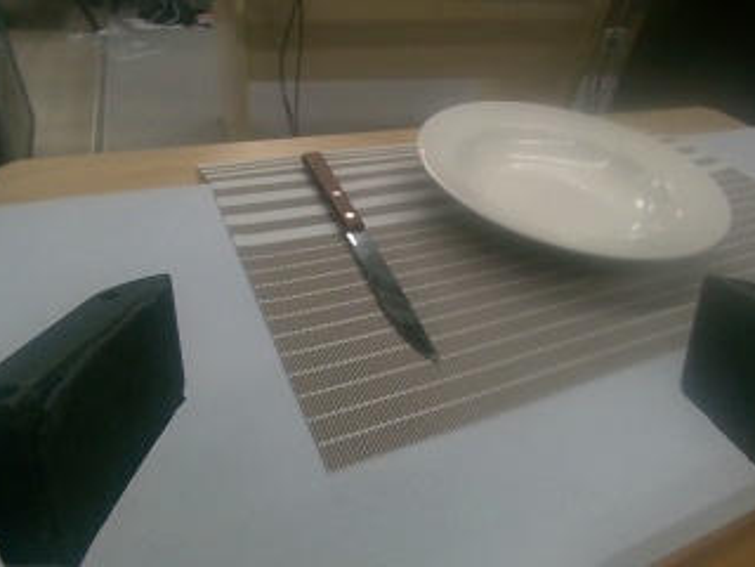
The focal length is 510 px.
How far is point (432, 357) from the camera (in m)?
0.252
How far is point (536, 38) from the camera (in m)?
1.659
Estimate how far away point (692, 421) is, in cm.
23.9
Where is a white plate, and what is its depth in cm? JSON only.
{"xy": [574, 173], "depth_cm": 40.6}
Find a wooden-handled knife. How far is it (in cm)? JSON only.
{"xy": [366, 251], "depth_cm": 30.9}
